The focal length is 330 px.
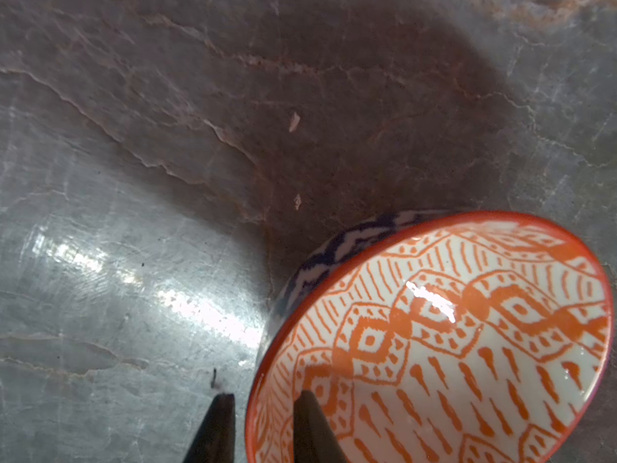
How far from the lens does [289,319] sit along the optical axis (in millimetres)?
82

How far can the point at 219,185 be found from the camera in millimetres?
121

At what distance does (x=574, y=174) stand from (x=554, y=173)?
0.035ft

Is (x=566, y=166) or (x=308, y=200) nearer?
(x=308, y=200)

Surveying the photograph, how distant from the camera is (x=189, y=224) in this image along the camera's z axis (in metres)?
0.122

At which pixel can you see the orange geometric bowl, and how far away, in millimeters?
(432, 350), 156 millimeters

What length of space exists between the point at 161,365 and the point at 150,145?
90 mm

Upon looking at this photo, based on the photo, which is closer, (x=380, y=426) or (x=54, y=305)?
(x=54, y=305)

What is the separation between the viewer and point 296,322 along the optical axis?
8.1cm

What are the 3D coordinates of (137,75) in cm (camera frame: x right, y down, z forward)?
(-5.6, -4.8, 10.0)

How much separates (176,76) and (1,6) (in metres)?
0.052

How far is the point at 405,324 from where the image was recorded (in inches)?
6.16

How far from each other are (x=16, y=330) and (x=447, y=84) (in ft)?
0.625

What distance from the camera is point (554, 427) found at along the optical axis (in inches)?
5.14

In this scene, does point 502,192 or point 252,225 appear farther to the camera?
point 502,192

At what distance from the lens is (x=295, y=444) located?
0.262ft

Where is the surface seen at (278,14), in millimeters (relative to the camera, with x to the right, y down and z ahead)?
(-10, -67, 107)

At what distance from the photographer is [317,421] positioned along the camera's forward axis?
8.2cm
